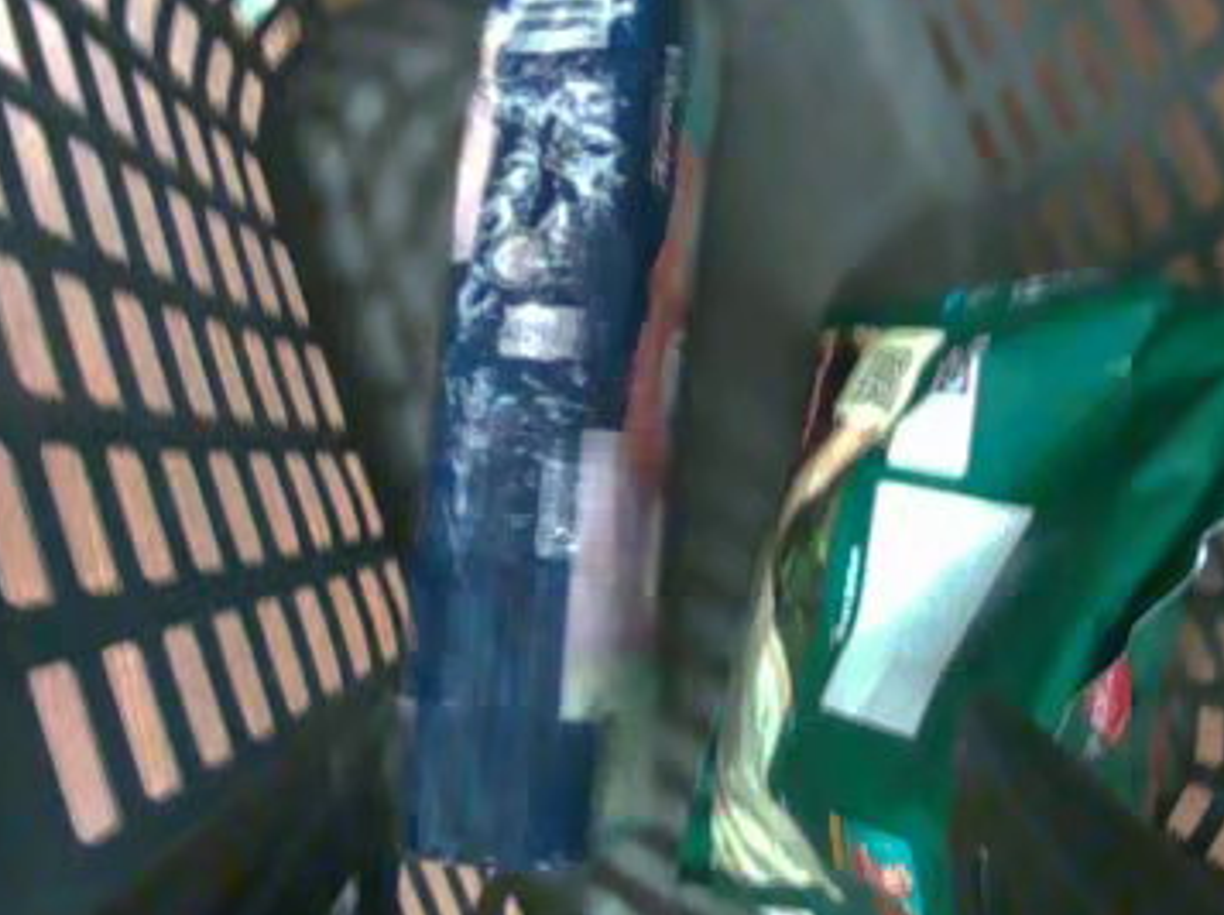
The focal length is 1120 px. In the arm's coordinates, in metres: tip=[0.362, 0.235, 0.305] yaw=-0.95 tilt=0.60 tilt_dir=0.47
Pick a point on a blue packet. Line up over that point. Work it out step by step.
Blue packet: at (540, 474)
Where the gripper would land: (608, 591)
Gap right in the picture ≈ -0.018 m
Gap up in the picture ≈ 0.029 m
Picture right, in the arm's axes = (cos(yaw), sin(yaw)) = (cos(-0.95), sin(-0.95)) = (0.582, -0.813)
Picture up, in the arm's axes = (-sin(yaw), cos(yaw)) = (0.813, 0.582)
Move = gap right × picture right + gap up × picture up = -0.018 × (0.582, -0.813) + 0.029 × (0.813, 0.582) = (0.013, 0.032) m
Target = tip + move = (0.362, 0.235) + (0.013, 0.032) = (0.375, 0.267) m
Length of the move = √(0.013² + 0.032²) = 0.035 m
Lined up to begin with (within 0.02 m)? 0.035 ≥ 0.02, so no
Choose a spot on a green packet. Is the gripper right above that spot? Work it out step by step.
Green packet: at (972, 508)
Where the gripper would land: (608, 591)
Gap right in the picture ≈ 0.088 m
Gap up in the picture ≈ 0.022 m
Picture right, in the arm's axes = (cos(yaw), sin(yaw)) = (cos(-0.95), sin(-0.95)) = (0.582, -0.813)
Picture up, in the arm's axes = (-sin(yaw), cos(yaw)) = (0.813, 0.582)
Move = gap right × picture right + gap up × picture up = 0.088 × (0.582, -0.813) + 0.022 × (0.813, 0.582) = (0.069, -0.059) m
Target = tip + move = (0.362, 0.235) + (0.069, -0.059) = (0.431, 0.176) m
Length of the move = √(0.069² + (-0.059)²) = 0.091 m
Lined up (within 0.02 m)? 0.091 ≥ 0.02, so no
